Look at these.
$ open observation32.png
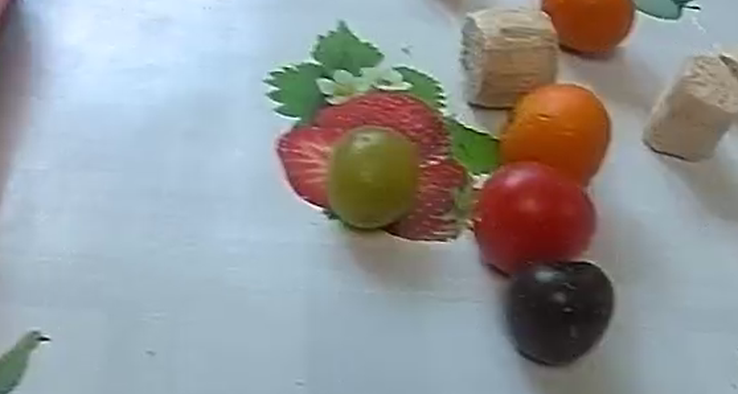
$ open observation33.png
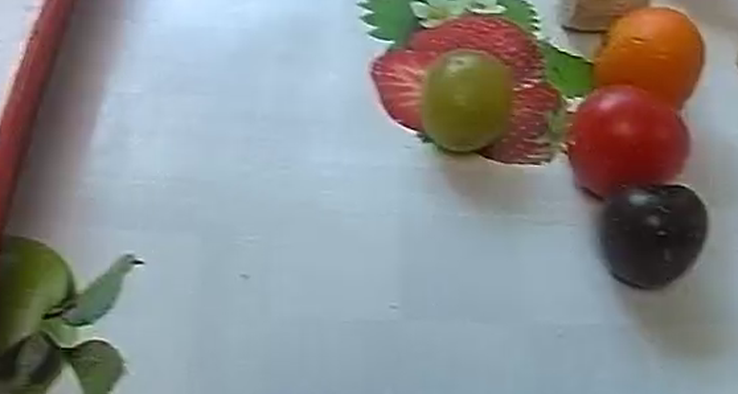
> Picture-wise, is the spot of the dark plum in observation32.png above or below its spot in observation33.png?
below
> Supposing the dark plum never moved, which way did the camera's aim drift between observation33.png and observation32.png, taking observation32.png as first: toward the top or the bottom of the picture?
the bottom
